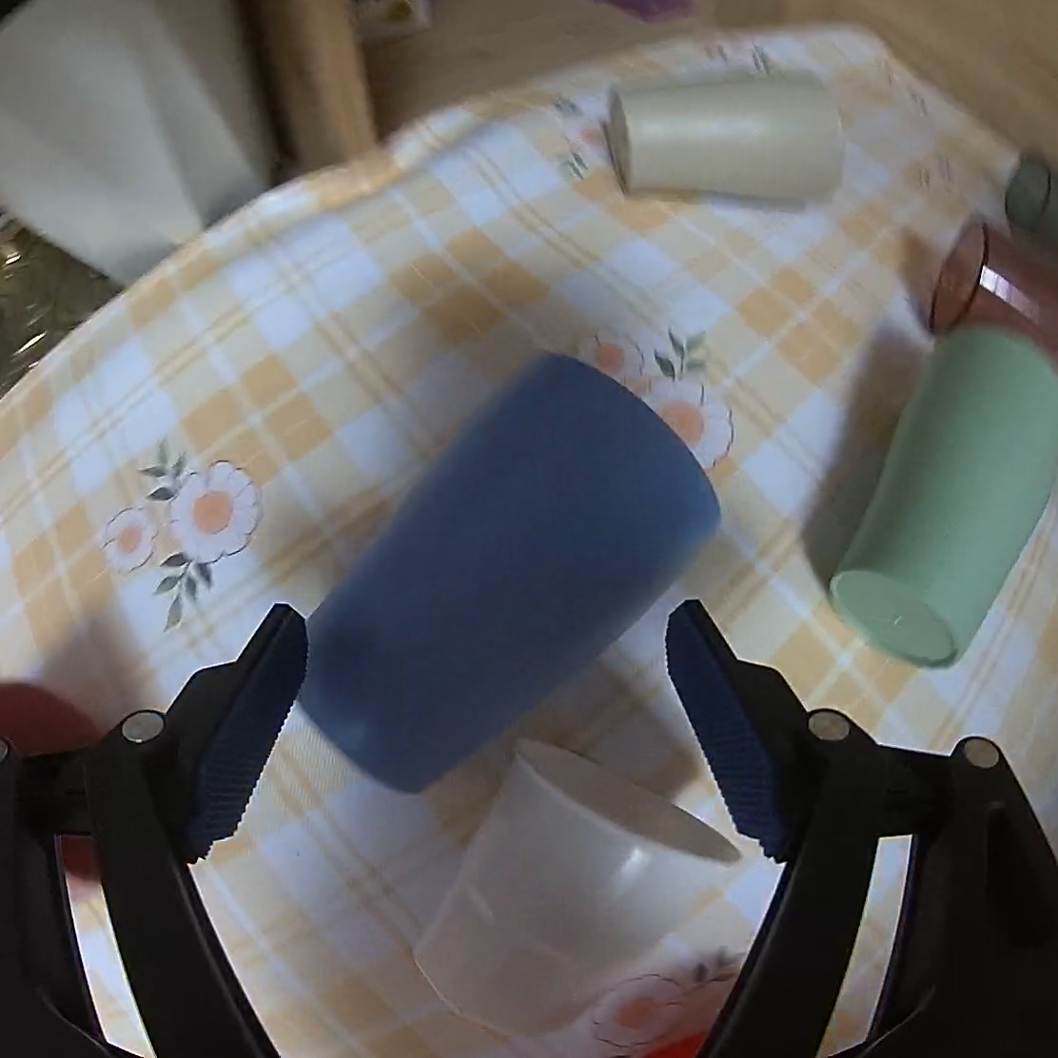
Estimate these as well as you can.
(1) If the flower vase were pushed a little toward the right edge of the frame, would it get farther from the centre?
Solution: No
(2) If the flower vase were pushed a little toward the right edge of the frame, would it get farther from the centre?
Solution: No
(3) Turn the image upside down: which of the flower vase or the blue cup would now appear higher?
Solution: The blue cup
